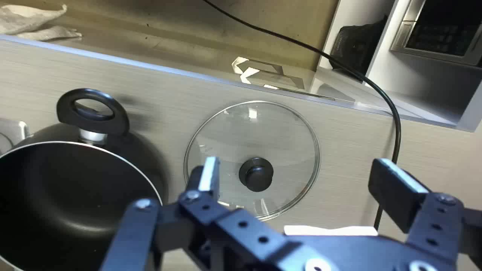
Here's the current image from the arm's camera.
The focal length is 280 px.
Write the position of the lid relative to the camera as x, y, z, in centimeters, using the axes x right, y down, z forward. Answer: (2.9, -0.3, 48.3)
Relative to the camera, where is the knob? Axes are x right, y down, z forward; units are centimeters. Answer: (2.6, 6.1, 48.0)
